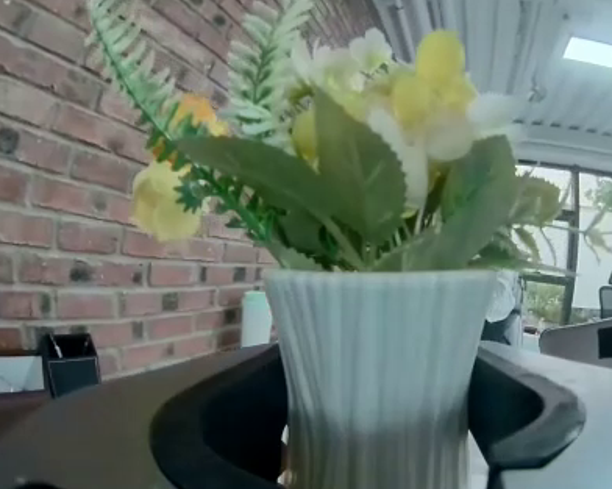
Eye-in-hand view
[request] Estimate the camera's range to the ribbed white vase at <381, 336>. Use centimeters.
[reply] ~6.6 centimeters
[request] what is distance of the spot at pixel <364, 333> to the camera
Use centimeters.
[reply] ~6.7 centimeters
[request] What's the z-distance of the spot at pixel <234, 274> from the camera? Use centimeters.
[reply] ~66.1 centimeters
